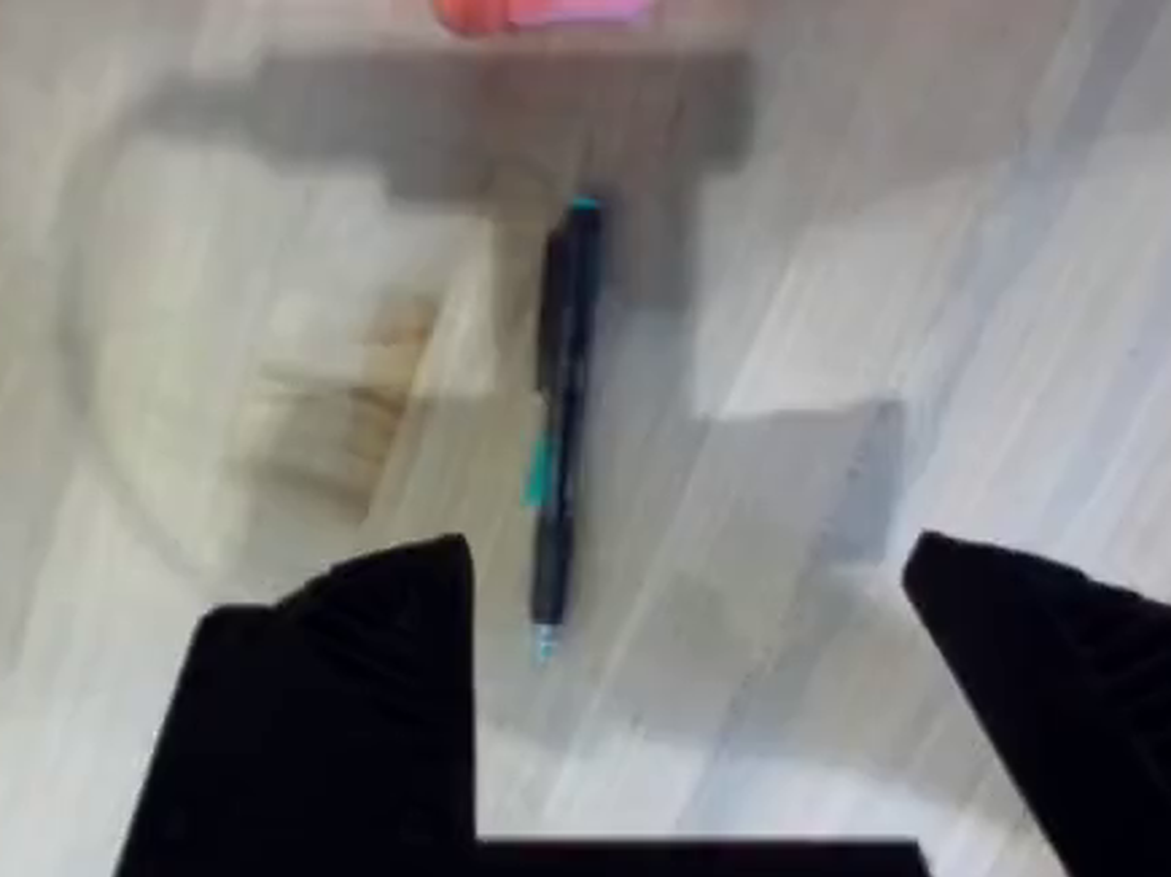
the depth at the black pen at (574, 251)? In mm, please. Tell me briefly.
It's 281 millimeters away.
